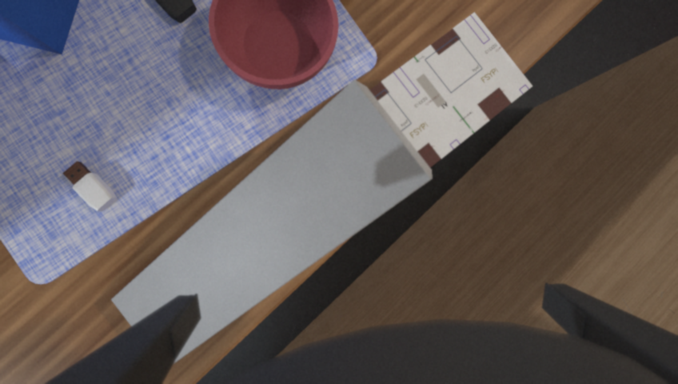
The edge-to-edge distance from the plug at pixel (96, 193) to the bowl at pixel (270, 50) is 11.2 cm.
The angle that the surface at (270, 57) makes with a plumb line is 90°.
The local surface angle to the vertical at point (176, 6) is 86°.
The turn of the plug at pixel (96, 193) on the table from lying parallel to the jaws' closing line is 48°.
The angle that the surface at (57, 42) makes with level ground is 90°.
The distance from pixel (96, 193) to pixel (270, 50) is 14.9 cm.
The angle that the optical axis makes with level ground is 83°.
